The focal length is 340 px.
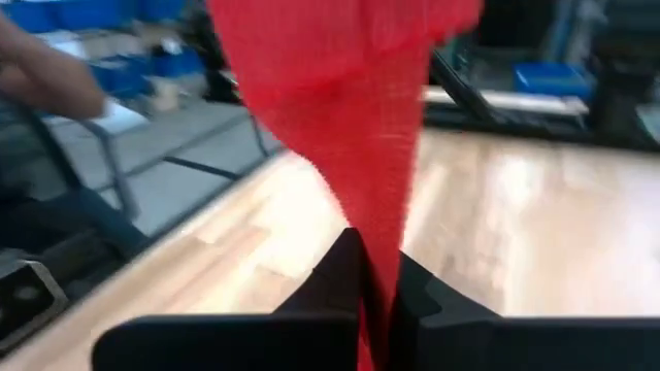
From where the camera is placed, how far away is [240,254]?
10.67 inches

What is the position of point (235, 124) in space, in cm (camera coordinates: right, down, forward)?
(-79.2, -51.6, 272.7)

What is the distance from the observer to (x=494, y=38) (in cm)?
260.6

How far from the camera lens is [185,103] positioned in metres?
3.176

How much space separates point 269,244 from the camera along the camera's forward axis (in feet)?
0.914

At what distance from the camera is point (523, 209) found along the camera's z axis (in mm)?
296

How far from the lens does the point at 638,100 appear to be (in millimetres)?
355

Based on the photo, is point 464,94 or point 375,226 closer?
point 375,226

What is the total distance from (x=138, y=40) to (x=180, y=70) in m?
0.412

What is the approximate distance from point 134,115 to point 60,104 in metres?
0.211

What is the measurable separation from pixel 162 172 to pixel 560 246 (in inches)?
87.95

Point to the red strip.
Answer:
(340, 114)

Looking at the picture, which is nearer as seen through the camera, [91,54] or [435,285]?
[435,285]

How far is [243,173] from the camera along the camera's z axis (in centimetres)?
38.4

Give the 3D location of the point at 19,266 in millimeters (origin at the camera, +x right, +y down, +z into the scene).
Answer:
(-191, 48, 202)

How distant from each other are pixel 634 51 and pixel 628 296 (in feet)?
0.862

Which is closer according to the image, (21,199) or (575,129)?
(575,129)

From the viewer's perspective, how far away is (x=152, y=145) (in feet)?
8.093
